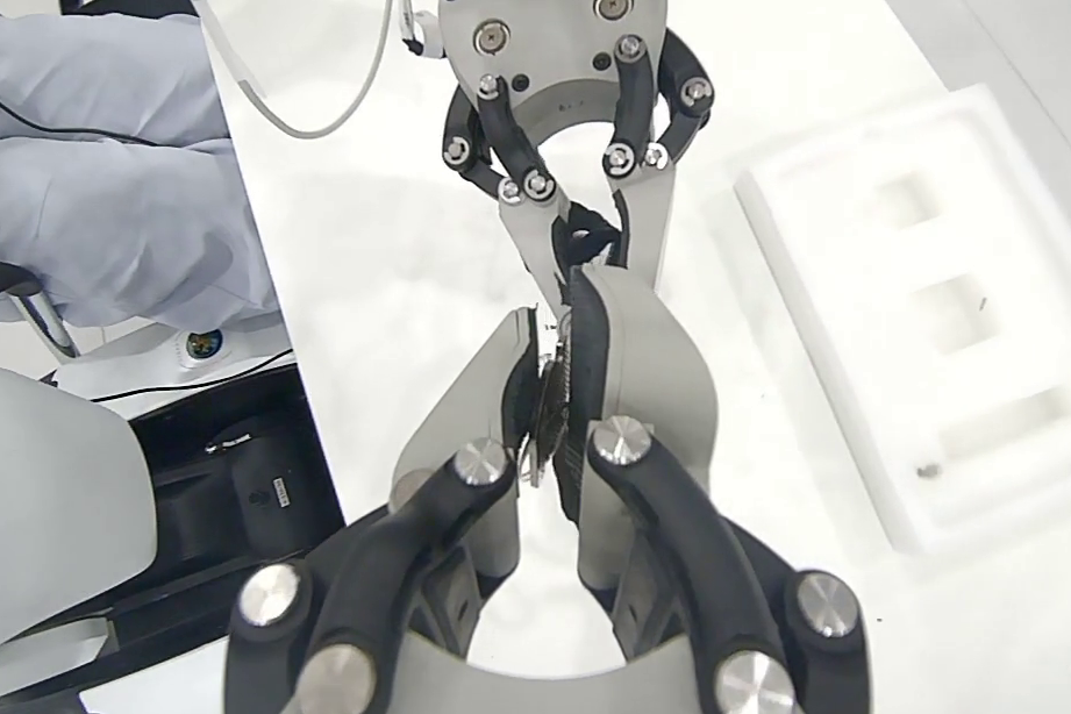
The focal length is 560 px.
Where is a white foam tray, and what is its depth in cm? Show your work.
Location: (942, 251)
Endpoints: (869, 120), (1044, 513)
Apparent size = √((1044 - 869)² + (513 - 120)²) = 430 px
True size ≈ 30.6 cm
Distance = focal length · true size / apparent size = 560 · 30.6 / 430 = 39.9 cm
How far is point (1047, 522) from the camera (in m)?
0.39
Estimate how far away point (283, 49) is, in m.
0.53
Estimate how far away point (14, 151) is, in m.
0.57
